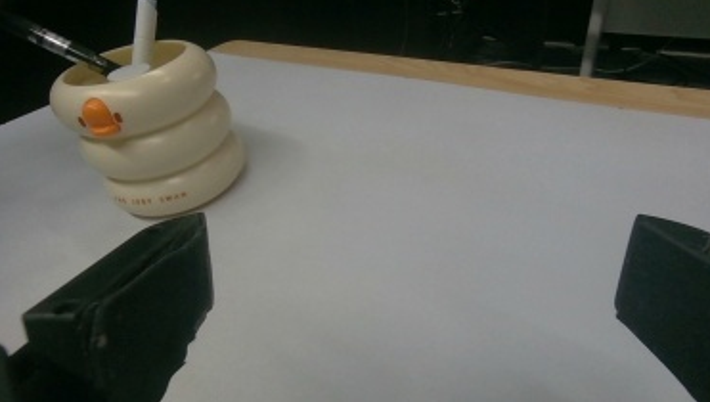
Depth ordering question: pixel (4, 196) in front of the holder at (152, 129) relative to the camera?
No

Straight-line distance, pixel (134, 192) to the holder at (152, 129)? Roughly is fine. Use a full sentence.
The straight-line distance between pixel (134, 192) and the holder at (152, 129) is 5 centimetres.

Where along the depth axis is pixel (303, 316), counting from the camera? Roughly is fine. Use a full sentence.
Pixel (303, 316) appears at a camera distance of 22 centimetres.

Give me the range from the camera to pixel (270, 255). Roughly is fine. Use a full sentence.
The camera is separated from pixel (270, 255) by 26 centimetres.

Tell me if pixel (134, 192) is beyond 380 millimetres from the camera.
No

